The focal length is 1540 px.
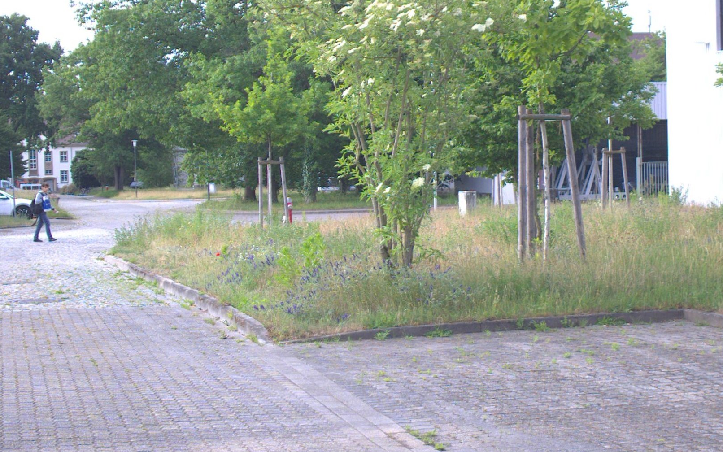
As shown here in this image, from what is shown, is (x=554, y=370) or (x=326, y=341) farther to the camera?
(x=326, y=341)

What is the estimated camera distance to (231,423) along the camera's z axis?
10549 mm

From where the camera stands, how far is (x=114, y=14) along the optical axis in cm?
7833

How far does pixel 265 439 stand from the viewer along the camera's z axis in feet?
32.5

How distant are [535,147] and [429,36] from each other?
3464 mm

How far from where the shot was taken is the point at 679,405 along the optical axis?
10.8 metres

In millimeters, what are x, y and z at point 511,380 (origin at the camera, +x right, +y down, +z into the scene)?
(1186, 1206, 12096)

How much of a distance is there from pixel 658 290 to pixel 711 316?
3.60 ft

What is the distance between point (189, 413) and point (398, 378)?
2.15 metres

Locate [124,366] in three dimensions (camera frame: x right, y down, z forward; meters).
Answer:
(-2.09, 1.24, 13.58)

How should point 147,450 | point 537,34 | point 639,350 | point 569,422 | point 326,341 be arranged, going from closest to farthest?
point 147,450, point 569,422, point 639,350, point 326,341, point 537,34

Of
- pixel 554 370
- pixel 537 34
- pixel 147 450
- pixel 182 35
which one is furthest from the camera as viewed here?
pixel 182 35

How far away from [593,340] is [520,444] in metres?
5.10

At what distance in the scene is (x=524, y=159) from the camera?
2152 centimetres

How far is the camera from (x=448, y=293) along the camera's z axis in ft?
50.9

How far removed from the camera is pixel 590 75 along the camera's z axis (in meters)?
21.5

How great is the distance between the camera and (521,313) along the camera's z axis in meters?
15.3

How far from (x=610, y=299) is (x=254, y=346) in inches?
147

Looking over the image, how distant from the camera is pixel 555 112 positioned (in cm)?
1790

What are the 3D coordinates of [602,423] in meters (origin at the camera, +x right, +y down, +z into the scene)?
(1.59, 1.29, 10.17)

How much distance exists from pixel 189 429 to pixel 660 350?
5.01 meters

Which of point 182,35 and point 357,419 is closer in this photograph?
point 357,419

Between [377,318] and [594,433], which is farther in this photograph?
[377,318]
